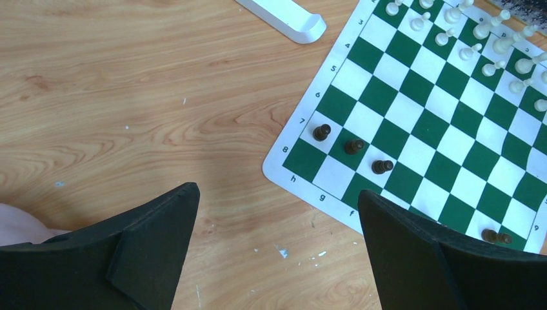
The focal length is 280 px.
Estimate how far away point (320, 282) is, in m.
0.292
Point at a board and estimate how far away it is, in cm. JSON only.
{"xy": [397, 95], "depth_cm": 33.1}
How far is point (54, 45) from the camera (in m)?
0.289
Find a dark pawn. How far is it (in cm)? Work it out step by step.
Location: (382, 166)
Endpoints: (371, 167), (393, 167)
Apparent span = 393 - 371 = 22 px
Actual span ≈ 2.5 cm
Depth = focal length × actual span / apparent span = 280 × 2.5 / 22 = 31.8 cm
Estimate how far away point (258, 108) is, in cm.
30.9
